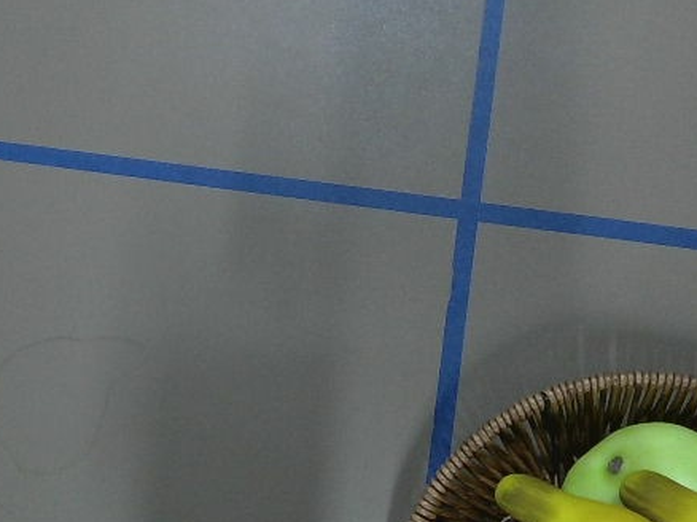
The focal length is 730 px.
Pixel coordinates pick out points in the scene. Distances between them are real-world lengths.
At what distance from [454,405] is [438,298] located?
0.174 ft

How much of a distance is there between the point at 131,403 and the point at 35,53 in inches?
7.73

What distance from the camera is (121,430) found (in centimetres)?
36.7

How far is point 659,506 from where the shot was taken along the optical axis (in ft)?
0.899

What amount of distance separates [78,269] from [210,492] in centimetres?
13.2

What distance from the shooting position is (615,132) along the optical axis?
1.250 feet

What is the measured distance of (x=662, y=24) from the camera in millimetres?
387

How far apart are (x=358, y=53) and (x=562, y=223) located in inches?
5.41

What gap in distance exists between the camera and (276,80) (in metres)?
0.386

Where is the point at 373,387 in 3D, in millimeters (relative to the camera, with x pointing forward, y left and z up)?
(368, -12, -63)

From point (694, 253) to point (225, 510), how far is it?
0.869ft

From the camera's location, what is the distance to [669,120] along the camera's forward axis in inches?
15.01

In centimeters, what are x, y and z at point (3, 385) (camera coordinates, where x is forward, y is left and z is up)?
(37.0, 17.7, -6.4)

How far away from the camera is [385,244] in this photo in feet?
1.233

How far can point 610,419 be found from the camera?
13.35 inches

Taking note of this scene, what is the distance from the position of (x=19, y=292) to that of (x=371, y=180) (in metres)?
0.192

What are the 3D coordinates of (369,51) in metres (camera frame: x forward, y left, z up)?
(0.387, -0.011, 0.111)

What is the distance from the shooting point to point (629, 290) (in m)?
0.372
